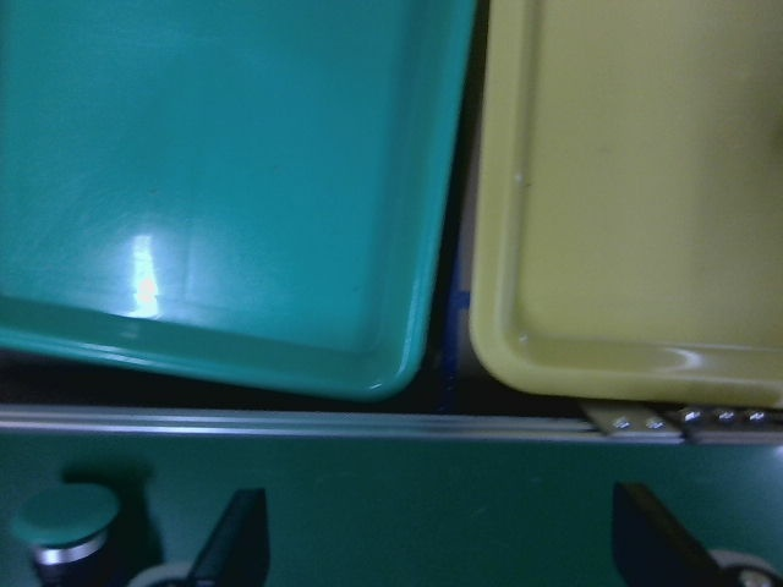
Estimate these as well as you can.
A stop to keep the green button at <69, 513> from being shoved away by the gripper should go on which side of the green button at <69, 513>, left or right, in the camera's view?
Left
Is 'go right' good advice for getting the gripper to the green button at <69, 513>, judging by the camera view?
No
